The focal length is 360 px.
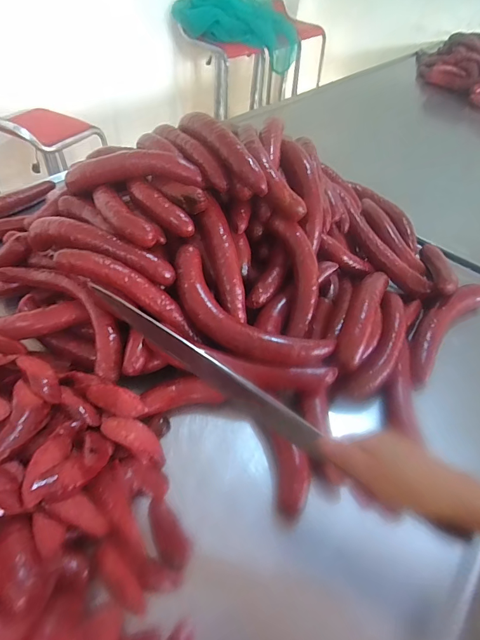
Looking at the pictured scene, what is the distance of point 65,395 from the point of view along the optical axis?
1.569ft

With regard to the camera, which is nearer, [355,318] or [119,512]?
[119,512]

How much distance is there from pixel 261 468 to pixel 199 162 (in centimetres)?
45.9

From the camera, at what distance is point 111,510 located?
0.405 metres

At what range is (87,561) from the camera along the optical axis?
1.226 ft

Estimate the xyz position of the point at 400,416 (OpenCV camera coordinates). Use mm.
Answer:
(231, 138, 523)

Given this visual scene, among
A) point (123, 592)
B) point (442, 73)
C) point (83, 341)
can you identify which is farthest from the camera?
point (442, 73)

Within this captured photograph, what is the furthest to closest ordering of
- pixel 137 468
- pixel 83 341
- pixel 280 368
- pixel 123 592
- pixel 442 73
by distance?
pixel 442 73 > pixel 83 341 > pixel 280 368 > pixel 137 468 > pixel 123 592

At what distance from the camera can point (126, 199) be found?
0.613 m

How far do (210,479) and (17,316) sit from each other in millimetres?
360

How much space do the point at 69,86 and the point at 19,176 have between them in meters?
0.824

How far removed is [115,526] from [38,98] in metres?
2.488

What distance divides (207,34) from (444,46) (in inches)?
49.06

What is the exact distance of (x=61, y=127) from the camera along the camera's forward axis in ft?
5.742

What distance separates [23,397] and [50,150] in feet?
4.752

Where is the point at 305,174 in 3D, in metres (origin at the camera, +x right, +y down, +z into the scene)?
(0.110, -0.245, 0.612)

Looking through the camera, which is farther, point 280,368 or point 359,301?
point 359,301

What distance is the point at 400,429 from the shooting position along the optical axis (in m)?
0.511

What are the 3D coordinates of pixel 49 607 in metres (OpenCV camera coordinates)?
(-0.173, 0.262, 0.330)

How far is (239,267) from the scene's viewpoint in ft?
1.815

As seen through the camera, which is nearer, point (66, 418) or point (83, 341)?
point (66, 418)

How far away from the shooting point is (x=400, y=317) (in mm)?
597

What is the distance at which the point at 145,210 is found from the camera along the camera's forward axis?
548mm
